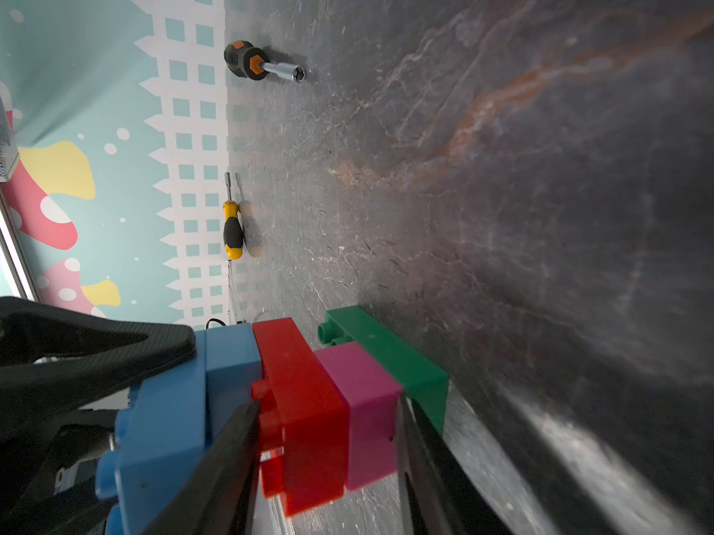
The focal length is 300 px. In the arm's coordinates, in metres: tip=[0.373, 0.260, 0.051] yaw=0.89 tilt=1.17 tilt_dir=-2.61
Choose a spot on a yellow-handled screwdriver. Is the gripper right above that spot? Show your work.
Yellow-handled screwdriver: at (233, 235)
Where the gripper would land: (326, 429)
Gap right in the image ≈ -0.442 m
Gap up in the image ≈ 0.034 m
Image right, in the arm's axes = (cos(yaw), sin(yaw)) = (cos(0.89), sin(0.89)) = (0.629, 0.777)
Image up, in the arm's axes = (-sin(yaw), cos(yaw)) = (-0.777, 0.629)
Move = gap right × image right + gap up × image up = -0.442 × (0.629, 0.777) + 0.034 × (-0.777, 0.629) = (-0.304, -0.322) m
Goal = tip + move = (0.373, 0.260) + (-0.304, -0.322) = (0.069, -0.062) m
Length of the move = √((-0.304)² + (-0.322)²) = 0.443 m
Lined up (within 0.02 m)? 0.443 ≥ 0.02, so no
